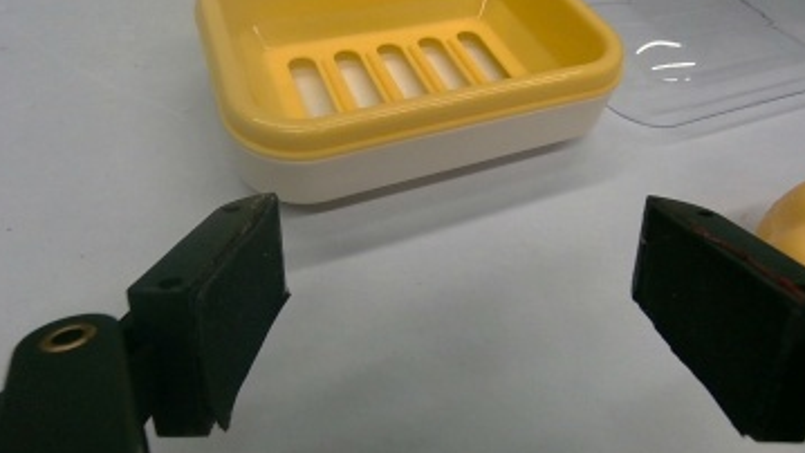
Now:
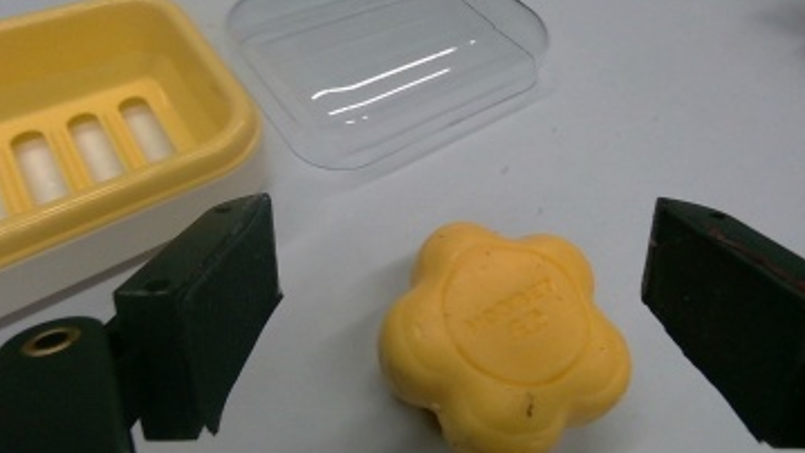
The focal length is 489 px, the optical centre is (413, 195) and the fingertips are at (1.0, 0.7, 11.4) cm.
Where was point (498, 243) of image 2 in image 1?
out of view
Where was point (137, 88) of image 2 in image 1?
[470, 24]
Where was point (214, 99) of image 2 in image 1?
[571, 35]
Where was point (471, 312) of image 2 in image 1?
out of view
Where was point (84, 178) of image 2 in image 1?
[438, 86]
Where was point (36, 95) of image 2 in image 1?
[399, 15]
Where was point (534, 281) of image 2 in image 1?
out of view
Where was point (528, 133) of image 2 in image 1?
out of view
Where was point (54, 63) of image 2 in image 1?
out of view
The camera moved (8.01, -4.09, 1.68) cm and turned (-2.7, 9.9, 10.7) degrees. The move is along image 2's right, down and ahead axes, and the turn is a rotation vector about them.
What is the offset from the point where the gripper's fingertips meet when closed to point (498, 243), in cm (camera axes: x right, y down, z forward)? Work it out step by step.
Same point in image 1: out of view, so can't triangulate
Depth by eye ≈ 13.4 cm
Right of the camera = (x - centre x) · depth / focal length = (498 - 413) · 13.4 / 489 = 2.3 cm
Down from the camera = (y - centre y) · depth / focal length = (243 - 195) · 13.4 / 489 = 1.3 cm
From the fingertips = (right, down, depth) - fingertips = (2.3, 1.3, 13.4) - (1.0, 0.7, 11.4) = (1.3, 0.6, 2.0) cm
Would closing now pinch that exact spot? no
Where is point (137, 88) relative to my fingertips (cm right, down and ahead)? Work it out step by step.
Same point in image 1: (470, 24)
Lens distortion: small
Without the rotation = (470, 24) rotated by (2.7, -9.9, -10.7) degrees = (350, -2)
Disparity in x = 350 - 137 = 213 px
Pixels from centre = 350 - 413 = -63 px
Depth = (focal length · move right - pixels from centre · move ahead) / disparity = (489 · 8.01 - (-63) · 1.68) / 213 = (3916.89 - (-105.84)) / 213 = 4022.73 / 213 = 18.9 cm
Right of the camera = (x - centre x) · depth / focal length = (137 - 413) · 18.9 / 489 = -10.7 cm
Down from the camera = (y - centre y) · depth / focal length = (88 - 195) · 18.9 / 489 = -4.1 cm
From the fingertips = (right, down, depth) - fingertips = (-10.7, -4.1, 18.9) - (1.0, 0.7, 11.4) = (-11.7, -4.8, 7.5) cm
Would closing now pinch that exact spot? no
